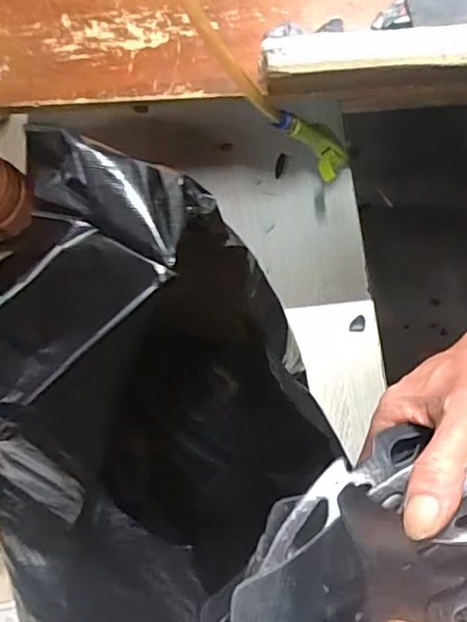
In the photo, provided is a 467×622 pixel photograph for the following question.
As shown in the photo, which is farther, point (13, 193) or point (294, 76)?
point (13, 193)

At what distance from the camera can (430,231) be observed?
50.80 inches

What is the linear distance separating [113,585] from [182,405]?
0.624 ft

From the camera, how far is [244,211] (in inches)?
25.10

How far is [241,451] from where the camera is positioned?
495 mm

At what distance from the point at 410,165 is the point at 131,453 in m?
1.04

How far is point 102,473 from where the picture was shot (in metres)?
0.48

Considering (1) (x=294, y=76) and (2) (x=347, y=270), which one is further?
(2) (x=347, y=270)

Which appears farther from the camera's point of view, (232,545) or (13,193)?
(13,193)

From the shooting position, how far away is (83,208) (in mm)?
227

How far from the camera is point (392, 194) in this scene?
131.3 cm

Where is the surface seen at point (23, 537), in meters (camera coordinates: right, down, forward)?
(-0.108, 0.125, 0.328)

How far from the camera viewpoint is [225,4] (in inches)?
18.91

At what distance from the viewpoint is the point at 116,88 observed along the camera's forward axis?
47.9 cm

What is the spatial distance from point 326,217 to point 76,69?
28.5cm

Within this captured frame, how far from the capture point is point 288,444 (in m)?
0.50

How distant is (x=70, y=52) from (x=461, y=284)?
1029mm

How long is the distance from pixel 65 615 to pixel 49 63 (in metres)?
0.41

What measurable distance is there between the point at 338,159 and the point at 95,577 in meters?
0.43

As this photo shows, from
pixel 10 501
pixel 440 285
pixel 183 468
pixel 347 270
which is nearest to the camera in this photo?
pixel 10 501

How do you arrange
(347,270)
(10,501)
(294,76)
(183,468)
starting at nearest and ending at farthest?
1. (10,501)
2. (294,76)
3. (183,468)
4. (347,270)

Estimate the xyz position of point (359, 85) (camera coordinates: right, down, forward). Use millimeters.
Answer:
(107, -183, 442)

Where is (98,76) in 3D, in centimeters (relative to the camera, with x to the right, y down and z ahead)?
(-9.9, -18.8, 48.3)
